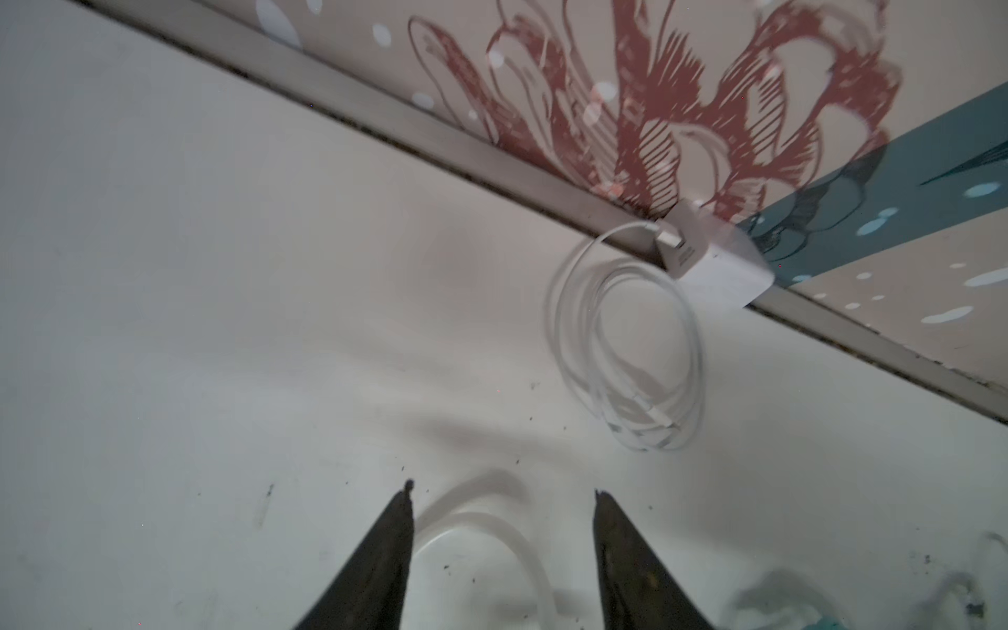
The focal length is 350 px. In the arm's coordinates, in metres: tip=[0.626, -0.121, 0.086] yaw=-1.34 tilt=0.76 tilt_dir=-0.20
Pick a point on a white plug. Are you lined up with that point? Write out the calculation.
White plug: at (719, 268)
Going straight down, the gripper lands at: (447, 461)
Gap right in the image ≈ 0.145 m
Gap up in the image ≈ 0.090 m
Image right, in the arm's axes = (cos(yaw), sin(yaw)) = (cos(-1.34), sin(-1.34)) = (0.229, -0.973)
Image up, in the arm's axes = (-sin(yaw), cos(yaw)) = (0.973, 0.229)
Move = gap right · image right + gap up · image up = 0.145 · (0.229, -0.973) + 0.090 · (0.973, 0.229) = (0.121, -0.120) m
Target = tip + move = (0.626, -0.121) + (0.121, -0.120) = (0.747, -0.241) m
Length of the move = √(0.121² + (-0.120)²) = 0.170 m
Lined up (within 0.02 m)? 0.170 ≥ 0.02, so no
